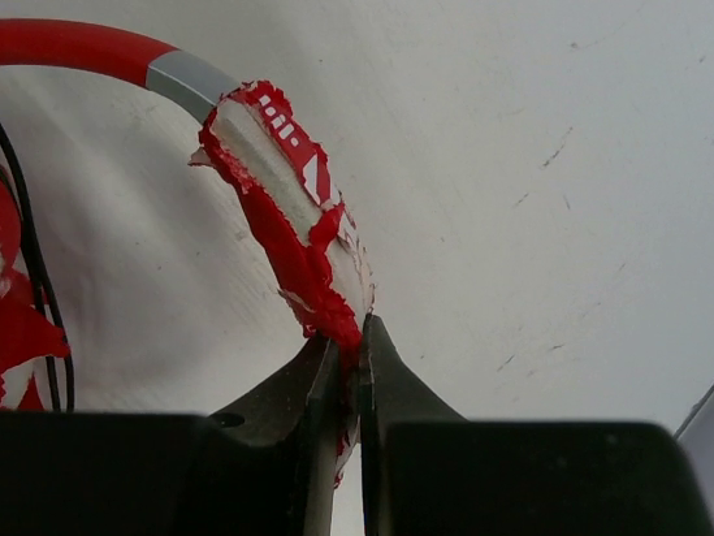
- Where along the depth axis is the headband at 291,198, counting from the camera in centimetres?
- 10.6 cm
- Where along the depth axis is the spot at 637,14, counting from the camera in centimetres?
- 32.7 cm
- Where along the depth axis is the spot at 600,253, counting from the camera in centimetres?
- 34.6 cm
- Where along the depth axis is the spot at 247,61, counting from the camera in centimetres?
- 23.0 cm
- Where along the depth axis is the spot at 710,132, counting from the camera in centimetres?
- 37.8 cm
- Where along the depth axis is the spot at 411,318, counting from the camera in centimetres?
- 28.8 cm
